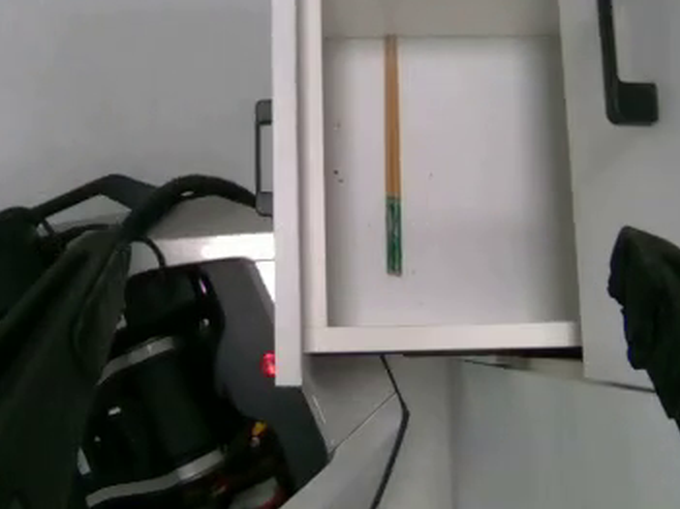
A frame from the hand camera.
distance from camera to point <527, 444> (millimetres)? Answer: ~521 mm
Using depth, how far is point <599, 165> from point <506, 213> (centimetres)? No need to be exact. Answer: ~20 cm
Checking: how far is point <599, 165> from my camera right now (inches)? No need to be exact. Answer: ~14 in
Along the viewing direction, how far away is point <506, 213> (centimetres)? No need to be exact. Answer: ~56 cm
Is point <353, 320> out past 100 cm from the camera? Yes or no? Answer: no
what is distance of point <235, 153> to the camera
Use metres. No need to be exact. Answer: ~0.97 m
